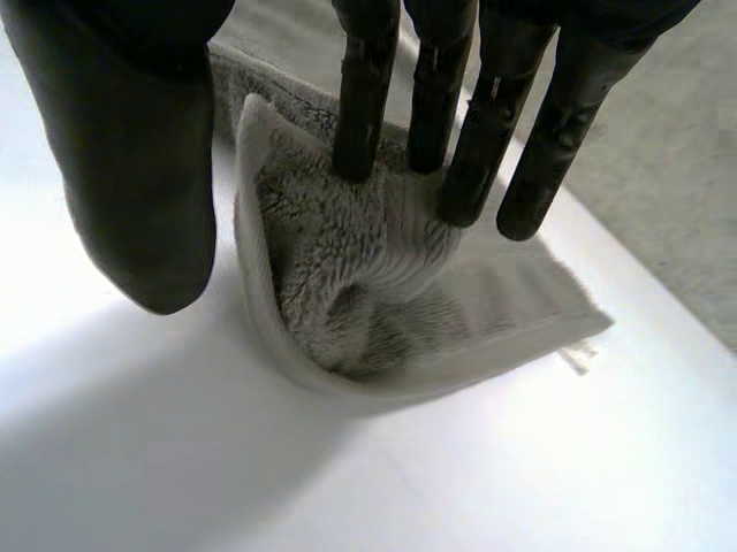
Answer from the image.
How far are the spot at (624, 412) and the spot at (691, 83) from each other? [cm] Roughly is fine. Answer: 43 cm
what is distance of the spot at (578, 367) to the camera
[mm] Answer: 303 mm
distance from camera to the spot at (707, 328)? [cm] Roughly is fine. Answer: 57 cm
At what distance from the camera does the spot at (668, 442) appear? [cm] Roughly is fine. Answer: 31 cm
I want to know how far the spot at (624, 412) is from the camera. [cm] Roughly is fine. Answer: 30 cm
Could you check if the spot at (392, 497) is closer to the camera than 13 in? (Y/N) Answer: Y
